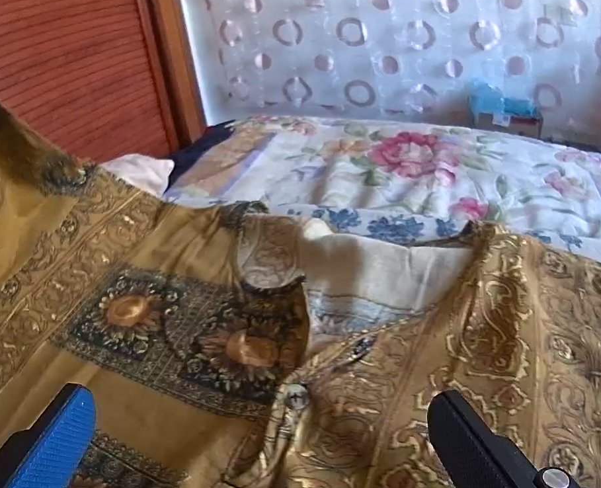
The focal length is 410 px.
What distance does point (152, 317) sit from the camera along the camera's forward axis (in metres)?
0.247

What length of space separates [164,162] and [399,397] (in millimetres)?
318

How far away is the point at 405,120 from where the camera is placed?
1911mm

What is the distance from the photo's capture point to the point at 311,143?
119.6cm

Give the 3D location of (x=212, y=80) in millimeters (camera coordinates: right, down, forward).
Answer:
(-476, -929, 2133)

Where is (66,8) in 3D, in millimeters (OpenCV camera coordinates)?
(-566, -611, 776)

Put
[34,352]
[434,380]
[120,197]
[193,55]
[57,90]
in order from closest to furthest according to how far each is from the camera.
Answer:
[434,380]
[34,352]
[120,197]
[57,90]
[193,55]

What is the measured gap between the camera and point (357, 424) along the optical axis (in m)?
0.164

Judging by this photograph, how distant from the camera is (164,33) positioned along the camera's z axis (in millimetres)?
1108

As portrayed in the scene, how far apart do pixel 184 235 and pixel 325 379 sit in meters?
0.193

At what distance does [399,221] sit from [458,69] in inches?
67.75

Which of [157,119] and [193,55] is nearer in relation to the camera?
[157,119]

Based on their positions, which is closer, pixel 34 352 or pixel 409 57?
pixel 34 352

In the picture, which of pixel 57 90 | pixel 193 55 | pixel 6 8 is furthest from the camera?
pixel 193 55

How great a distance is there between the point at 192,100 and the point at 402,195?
5.390 feet

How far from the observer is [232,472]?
0.486ft

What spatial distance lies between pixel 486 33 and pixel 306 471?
194.2 centimetres

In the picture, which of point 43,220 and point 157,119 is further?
point 157,119

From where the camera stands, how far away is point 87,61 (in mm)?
885

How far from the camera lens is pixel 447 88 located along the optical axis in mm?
1750

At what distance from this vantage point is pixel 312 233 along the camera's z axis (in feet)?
0.937

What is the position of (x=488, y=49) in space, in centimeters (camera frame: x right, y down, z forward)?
(87.7, -89.3, 157.6)

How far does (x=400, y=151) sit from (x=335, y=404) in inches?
39.95
